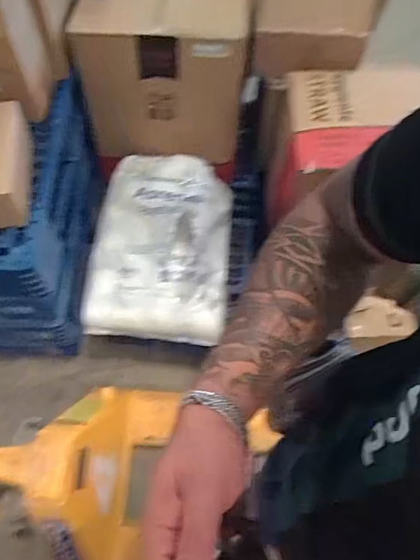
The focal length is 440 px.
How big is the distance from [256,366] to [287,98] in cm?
121.1

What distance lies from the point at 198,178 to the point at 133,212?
24.0 centimetres

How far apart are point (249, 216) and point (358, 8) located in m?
0.650

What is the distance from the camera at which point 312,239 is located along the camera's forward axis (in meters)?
0.373

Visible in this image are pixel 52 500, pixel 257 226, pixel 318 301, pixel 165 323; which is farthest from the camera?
pixel 257 226

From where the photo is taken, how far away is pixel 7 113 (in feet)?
3.336

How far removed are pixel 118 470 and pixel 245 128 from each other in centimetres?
121.4

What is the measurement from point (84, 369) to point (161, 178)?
679mm

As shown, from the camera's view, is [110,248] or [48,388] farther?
[48,388]

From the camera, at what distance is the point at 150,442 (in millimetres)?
1260

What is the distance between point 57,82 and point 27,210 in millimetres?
397

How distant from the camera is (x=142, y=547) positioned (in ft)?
3.775

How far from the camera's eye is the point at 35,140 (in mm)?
1173

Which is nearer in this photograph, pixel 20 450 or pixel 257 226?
pixel 20 450

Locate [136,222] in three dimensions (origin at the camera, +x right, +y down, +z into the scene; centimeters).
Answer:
(-21.7, -16.8, 128.3)

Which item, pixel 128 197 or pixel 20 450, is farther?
pixel 128 197

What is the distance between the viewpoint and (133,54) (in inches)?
46.93

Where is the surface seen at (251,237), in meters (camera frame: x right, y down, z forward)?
(0.135, -0.140, 1.516)

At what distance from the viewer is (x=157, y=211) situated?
4.259 feet

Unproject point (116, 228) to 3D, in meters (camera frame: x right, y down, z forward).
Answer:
(-0.279, -0.149, 1.281)

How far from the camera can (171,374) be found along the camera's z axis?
1450 millimetres

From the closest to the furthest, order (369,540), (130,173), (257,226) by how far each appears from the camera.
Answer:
1. (369,540)
2. (130,173)
3. (257,226)

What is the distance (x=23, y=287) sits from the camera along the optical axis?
3.296 feet
